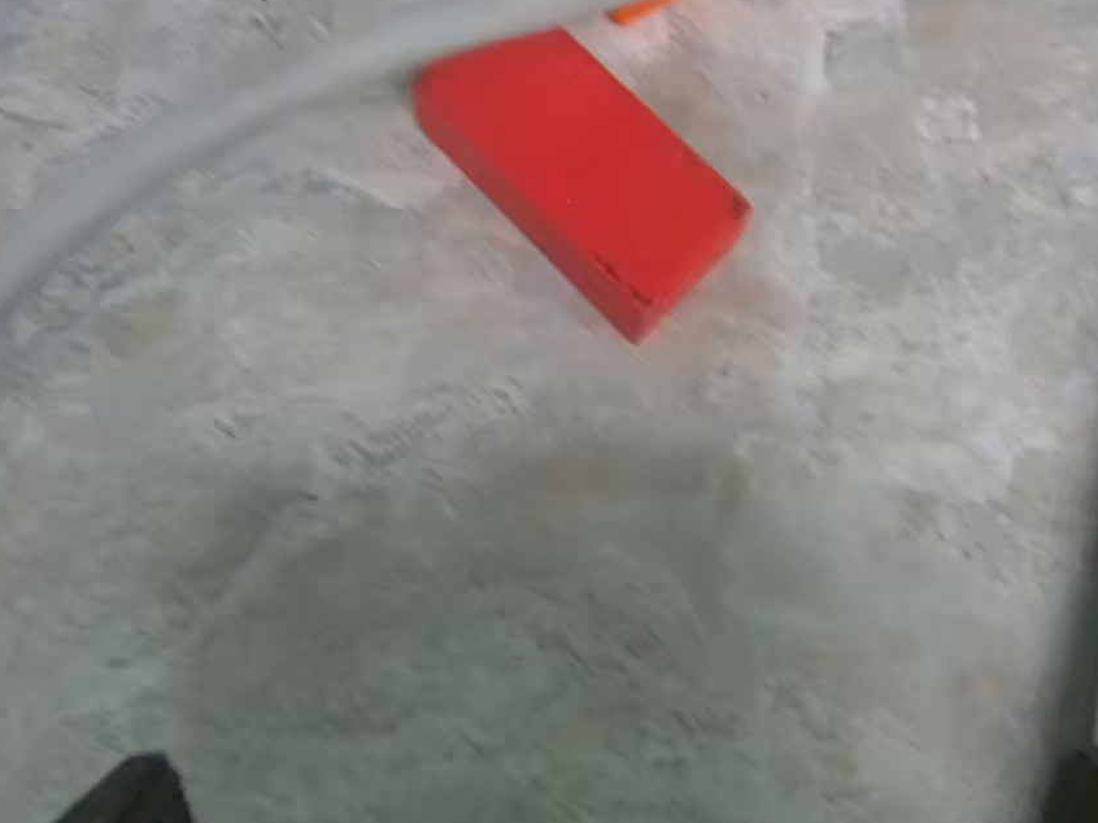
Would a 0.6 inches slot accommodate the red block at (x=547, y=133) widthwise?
No
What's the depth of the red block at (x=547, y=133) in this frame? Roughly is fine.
Approx. 16 centimetres
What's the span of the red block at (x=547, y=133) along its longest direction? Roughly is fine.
Approx. 6 centimetres
